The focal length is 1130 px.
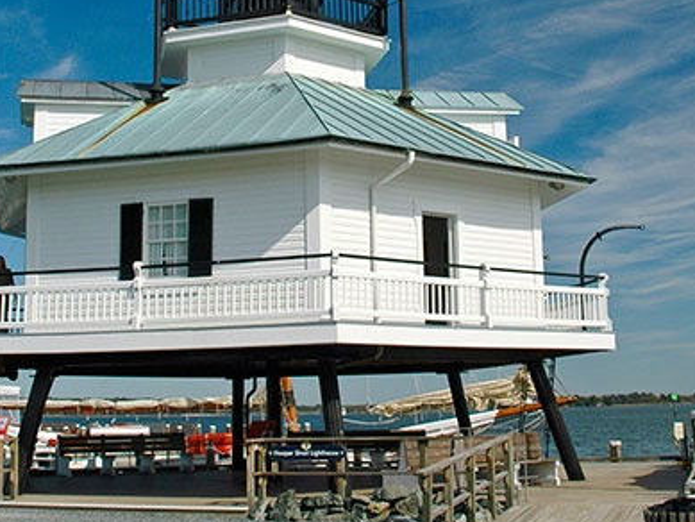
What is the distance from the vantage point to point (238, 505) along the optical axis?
18750 millimetres

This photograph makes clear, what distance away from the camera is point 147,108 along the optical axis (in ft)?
78.3

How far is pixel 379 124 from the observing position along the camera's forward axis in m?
21.4

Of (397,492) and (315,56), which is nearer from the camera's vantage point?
(397,492)

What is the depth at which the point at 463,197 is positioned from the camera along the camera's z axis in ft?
71.2

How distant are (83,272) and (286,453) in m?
5.62

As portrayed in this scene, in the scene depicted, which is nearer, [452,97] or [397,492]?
[397,492]

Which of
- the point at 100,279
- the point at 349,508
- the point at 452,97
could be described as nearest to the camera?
the point at 349,508

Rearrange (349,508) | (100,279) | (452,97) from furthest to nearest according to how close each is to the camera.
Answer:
(452,97), (100,279), (349,508)

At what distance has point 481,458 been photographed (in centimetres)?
1892

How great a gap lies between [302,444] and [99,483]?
6923 mm

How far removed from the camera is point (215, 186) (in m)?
20.7

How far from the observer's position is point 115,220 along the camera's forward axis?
841 inches

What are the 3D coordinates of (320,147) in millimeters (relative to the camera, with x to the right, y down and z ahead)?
(-455, -1949, 19476)

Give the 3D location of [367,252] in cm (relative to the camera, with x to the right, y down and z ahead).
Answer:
(36, -15, 2036)

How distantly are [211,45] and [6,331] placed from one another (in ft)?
24.8

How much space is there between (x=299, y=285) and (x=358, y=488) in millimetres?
4276

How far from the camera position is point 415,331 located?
1890 centimetres

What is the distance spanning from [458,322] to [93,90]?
10.9 m

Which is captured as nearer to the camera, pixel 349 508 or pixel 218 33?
pixel 349 508

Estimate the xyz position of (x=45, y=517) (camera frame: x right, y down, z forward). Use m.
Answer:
(-4.75, 4.05, 18.72)

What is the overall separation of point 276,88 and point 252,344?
258 inches

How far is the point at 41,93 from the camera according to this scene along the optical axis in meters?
25.8
